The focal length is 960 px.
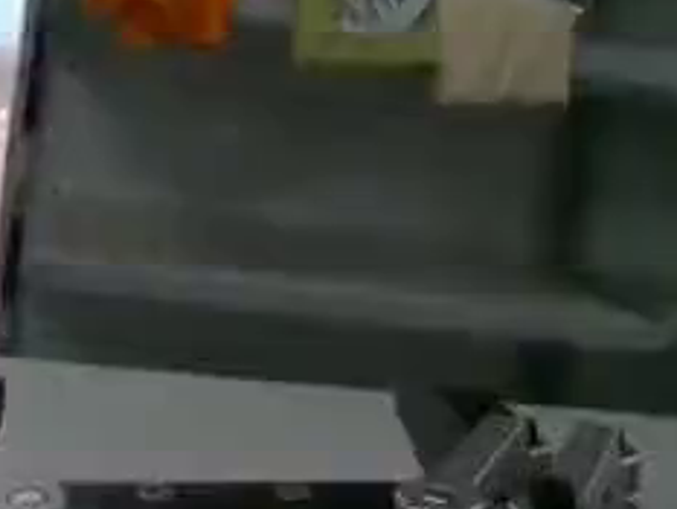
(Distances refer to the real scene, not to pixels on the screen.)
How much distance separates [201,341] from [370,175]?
15.58 inches

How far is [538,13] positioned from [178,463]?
37.04 inches

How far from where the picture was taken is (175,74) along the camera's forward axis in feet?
4.940

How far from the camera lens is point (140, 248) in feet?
4.121

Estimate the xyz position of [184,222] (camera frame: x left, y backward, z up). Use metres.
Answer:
(0.237, -1.453, 0.048)

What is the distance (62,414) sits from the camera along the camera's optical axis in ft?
1.817

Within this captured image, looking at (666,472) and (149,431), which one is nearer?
(149,431)

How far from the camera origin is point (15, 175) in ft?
3.328

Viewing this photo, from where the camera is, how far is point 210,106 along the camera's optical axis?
1.535 meters

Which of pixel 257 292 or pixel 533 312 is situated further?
pixel 533 312

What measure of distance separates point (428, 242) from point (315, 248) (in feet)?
0.932

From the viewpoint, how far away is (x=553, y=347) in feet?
5.689

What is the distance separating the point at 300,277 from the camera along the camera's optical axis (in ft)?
4.263

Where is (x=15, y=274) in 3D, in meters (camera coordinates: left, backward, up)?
(0.360, -1.037, -0.025)

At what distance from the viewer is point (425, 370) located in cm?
173.0

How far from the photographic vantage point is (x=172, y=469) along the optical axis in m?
0.516

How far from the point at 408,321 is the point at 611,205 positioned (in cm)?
50.2

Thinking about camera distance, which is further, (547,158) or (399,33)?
(547,158)

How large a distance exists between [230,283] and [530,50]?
0.491 m

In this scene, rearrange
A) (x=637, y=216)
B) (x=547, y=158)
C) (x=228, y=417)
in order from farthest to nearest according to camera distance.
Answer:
(x=547, y=158), (x=637, y=216), (x=228, y=417)

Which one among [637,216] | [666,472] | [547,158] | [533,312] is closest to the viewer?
[666,472]

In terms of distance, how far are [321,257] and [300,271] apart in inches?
4.67

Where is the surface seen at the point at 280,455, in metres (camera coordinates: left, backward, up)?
(0.036, -0.568, -0.114)
